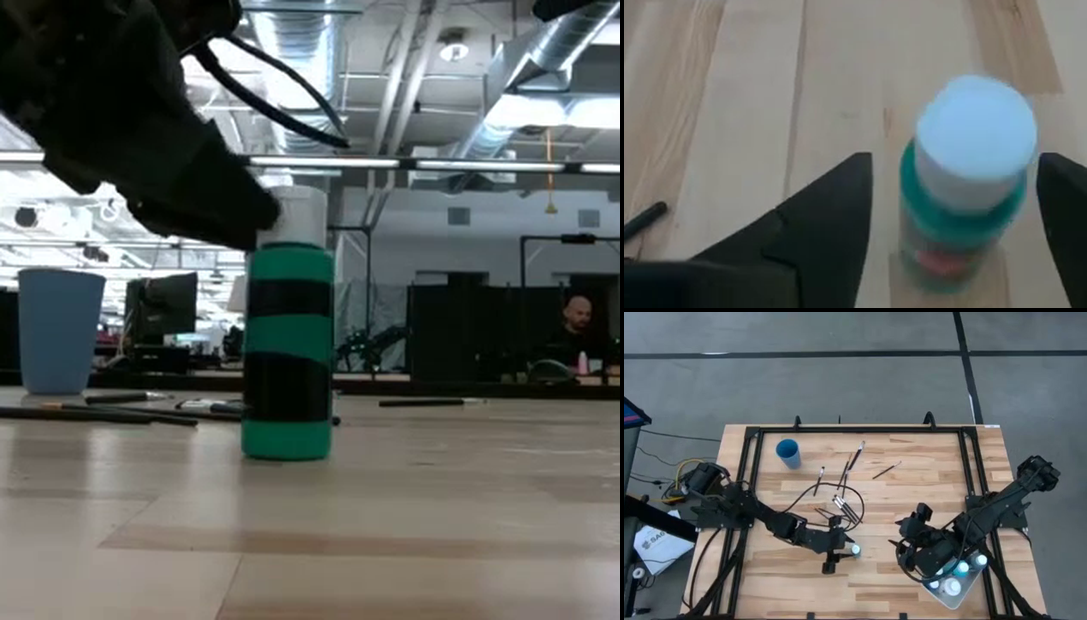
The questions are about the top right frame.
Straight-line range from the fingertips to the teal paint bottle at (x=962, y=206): 0.4 in.
